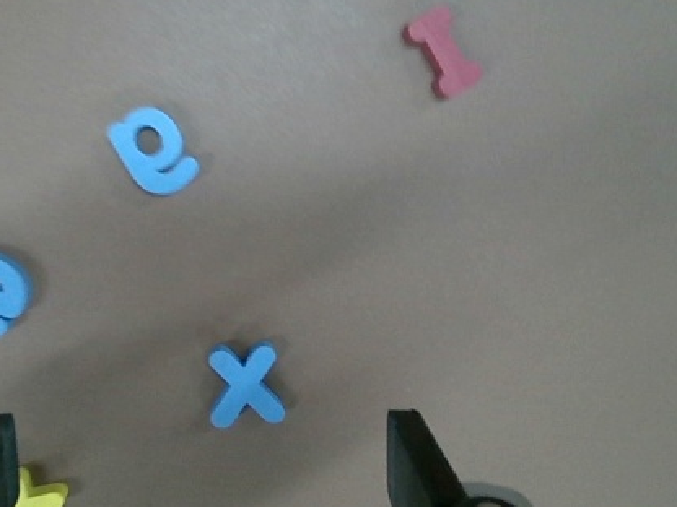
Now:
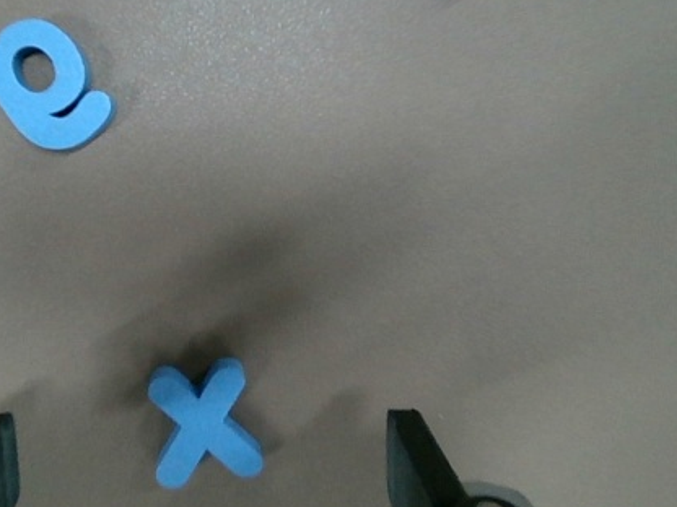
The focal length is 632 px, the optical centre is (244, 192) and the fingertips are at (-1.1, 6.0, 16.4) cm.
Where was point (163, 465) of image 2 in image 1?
[216, 413]
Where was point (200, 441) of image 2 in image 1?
[243, 397]
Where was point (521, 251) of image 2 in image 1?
[468, 276]
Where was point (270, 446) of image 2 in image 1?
[291, 402]
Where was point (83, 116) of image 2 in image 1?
[179, 173]
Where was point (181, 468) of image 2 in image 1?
[228, 415]
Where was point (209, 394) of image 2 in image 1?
[250, 364]
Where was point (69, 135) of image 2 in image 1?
[168, 185]
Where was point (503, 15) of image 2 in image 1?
[462, 117]
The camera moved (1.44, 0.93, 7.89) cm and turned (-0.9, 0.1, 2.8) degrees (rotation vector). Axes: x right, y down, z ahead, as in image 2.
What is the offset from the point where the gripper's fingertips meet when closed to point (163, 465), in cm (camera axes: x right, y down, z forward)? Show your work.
Match in image 1: (216, 413)
Lens distortion: small
Without the rotation = (216, 413) rotated by (0.9, -0.1, -2.8) degrees = (226, 403)
Parallax in x = 226 - 163 = 63 px
Pixels from centre = 226 - 244 = -18 px
Depth = (focal length · move right - pixels from centre · move ahead) / parallax = (632 · 1.44 - (-18) · 7.89) / 63 = (910.08 - (-142.02)) / 63 = 1052.1 / 63 = 16.7 cm
Right of the camera = (x - centre x) · depth / focal length = (163 - 244) · 16.7 / 632 = -2.1 cm
Down from the camera = (y - centre y) · depth / focal length = (465 - 192) · 16.7 / 632 = 7.2 cm
Offset = (right, down, depth) - fingertips = (-2.1, 7.2, 16.7) - (-1.1, 6.0, 16.4) = (-1.0, 1.2, 0.3) cm
Between the fingers? maybe
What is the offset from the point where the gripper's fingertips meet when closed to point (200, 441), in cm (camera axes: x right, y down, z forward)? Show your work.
Match in image 1: (243, 397)
Lens distortion: small
Without the rotation = (243, 397) rotated by (0.9, -0.1, -2.8) degrees = (252, 386)
Parallax in y = 386 - 441 = -55 px
Pixels from centre = 386 - 192 = 194 px
Depth = (focal length · move down - pixels from centre · move ahead) / parallax = (632 · 0.93 - 194 · 7.89) / (-55) = (587.76 - 1530.66) / (-55) = -942.9 / (-55) = 17.1 cm
Right of the camera = (x - centre x) · depth / focal length = (200 - 244) · 17.1 / 632 = -1.2 cm
Down from the camera = (y - centre y) · depth / focal length = (441 - 192) · 17.1 / 632 = 6.7 cm
Offset = (right, down, depth) - fingertips = (-1.2, 6.7, 17.1) - (-1.1, 6.0, 16.4) = (-0.1, 0.7, 0.7) cm
Between the fingers? maybe
